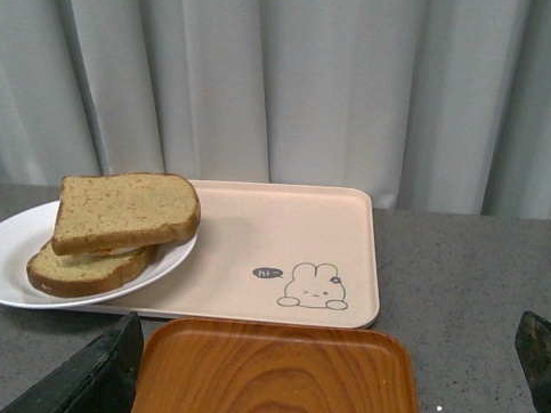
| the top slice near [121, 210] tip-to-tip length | 13.8 centimeters |
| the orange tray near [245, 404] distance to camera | 35.2 centimeters |
